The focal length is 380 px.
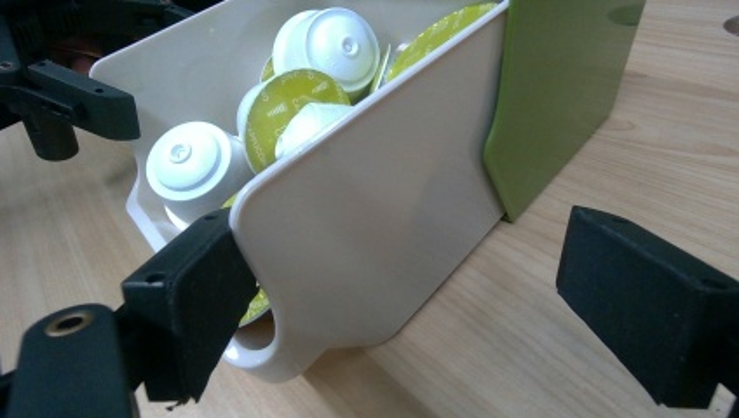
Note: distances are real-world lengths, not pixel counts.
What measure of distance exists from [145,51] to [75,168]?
0.242 m

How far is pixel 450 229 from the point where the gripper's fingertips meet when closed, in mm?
52

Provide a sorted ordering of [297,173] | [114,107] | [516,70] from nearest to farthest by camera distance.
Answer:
[297,173] < [516,70] < [114,107]

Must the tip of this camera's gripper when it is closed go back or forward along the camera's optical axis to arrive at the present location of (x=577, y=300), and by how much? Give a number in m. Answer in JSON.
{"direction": "back", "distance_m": 0.030}

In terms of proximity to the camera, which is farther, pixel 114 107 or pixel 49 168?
pixel 49 168

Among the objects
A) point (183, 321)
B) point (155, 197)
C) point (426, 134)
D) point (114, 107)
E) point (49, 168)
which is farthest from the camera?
point (49, 168)

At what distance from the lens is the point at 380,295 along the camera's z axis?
0.137 metres

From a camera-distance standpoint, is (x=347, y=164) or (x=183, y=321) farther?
(x=347, y=164)

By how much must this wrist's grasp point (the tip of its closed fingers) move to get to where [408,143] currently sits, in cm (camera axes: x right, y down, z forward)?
(0.2, -2.4, -1.0)

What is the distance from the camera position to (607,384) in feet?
0.462

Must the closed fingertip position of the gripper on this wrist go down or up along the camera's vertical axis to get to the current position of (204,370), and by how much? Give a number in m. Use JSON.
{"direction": "down", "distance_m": 0.022}

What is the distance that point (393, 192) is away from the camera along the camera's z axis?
108mm

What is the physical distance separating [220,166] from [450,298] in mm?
119

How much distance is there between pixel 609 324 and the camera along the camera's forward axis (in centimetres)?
7.5

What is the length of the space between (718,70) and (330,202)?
1.028 ft

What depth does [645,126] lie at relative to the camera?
23.3 centimetres

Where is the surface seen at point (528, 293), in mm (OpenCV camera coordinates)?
(73, 39, 172)

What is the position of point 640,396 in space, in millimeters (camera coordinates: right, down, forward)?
(98, 68, 136)

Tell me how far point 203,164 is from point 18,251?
8.66 inches

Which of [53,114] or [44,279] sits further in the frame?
[44,279]

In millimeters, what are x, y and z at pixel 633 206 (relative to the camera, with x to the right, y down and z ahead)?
(136, -1, 193)

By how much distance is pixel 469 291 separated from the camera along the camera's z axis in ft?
0.585

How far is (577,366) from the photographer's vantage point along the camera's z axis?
0.147 m

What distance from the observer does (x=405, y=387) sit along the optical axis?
0.505 ft

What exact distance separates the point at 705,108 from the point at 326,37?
236 mm

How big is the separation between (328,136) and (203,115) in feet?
0.438

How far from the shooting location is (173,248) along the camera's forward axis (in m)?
0.066
